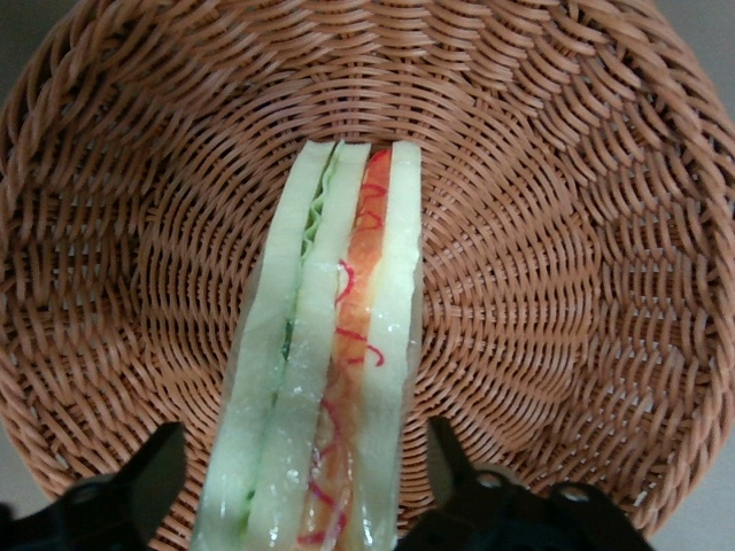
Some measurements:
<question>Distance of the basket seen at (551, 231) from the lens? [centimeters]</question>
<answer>19.8</answer>
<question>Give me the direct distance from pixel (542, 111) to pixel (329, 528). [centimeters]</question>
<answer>16.9</answer>
